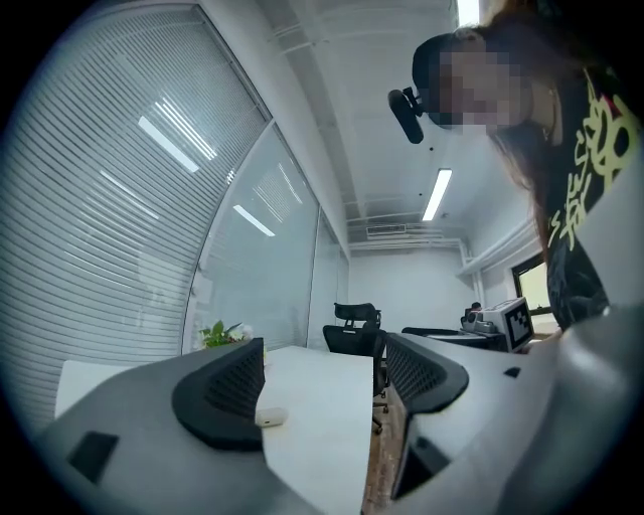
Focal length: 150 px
Find the distance between the spot at (408, 304) and the camera. Report lengths in m. Just the number.

3.12

Distance of the spot at (403, 363) from the lens (m)? Just the number.

0.07

distance camera the spot at (423, 236)
Report lengths in m. Just the number.

3.16

camera to the spot at (405, 181) distance pls
Report lengths in m. Just the number.

2.44

Which one is less deep in the scene, the spot at (362, 125) or the spot at (277, 393)?

spot at (277, 393)

how far away is the spot at (303, 313) from the camera in this shot
Report lengths in m. Just the number.

1.30

